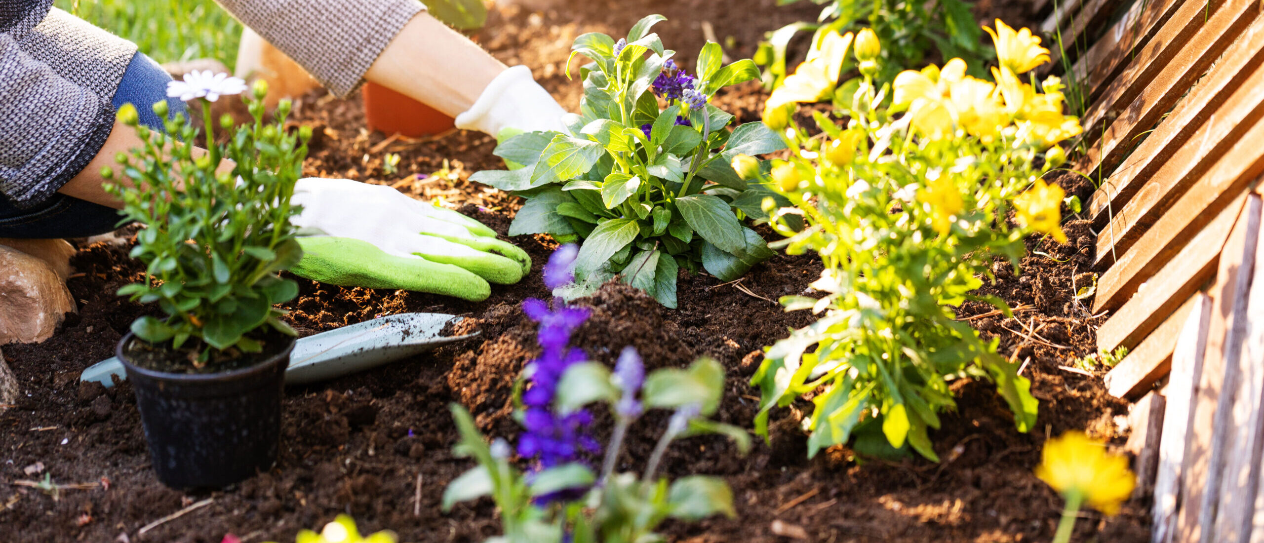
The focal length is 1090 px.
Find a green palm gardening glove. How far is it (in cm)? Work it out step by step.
Pixel: (397, 243)
Opposite edges: (294, 217), (529, 270)
Apparent size = √((529 - 294)² + (270 - 217)²) = 241 px
True size ≈ 19.1 cm
Distance from the camera = focal length × true size / apparent size = 1090 × 19.1 / 241 = 86.4 cm
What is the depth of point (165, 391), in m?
0.619
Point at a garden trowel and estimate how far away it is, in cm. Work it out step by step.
Pixel: (341, 347)
Opposite edges: (80, 378), (478, 332)
Apparent size = √((478 - 80)² + (378 - 332)²) = 401 px
True size ≈ 27.8 cm
Distance from the camera = focal length × true size / apparent size = 1090 × 27.8 / 401 = 75.6 cm
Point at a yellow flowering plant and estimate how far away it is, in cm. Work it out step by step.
Pixel: (903, 240)
Opposite edges: (853, 445), (1001, 24)
Apparent size = √((1001 - 853)² + (445 - 24)²) = 446 px
True size ≈ 25.9 cm
Distance from the camera = focal length × true size / apparent size = 1090 × 25.9 / 446 = 63.3 cm
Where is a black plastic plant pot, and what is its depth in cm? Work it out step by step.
Pixel: (210, 419)
Opposite edges: (140, 419), (280, 421)
Apparent size = √((280 - 140)² + (421 - 419)²) = 140 px
True size ≈ 8.1 cm
Distance from the camera = focal length × true size / apparent size = 1090 × 8.1 / 140 = 63.1 cm
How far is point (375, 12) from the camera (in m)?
0.947
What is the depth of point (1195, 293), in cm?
66.8
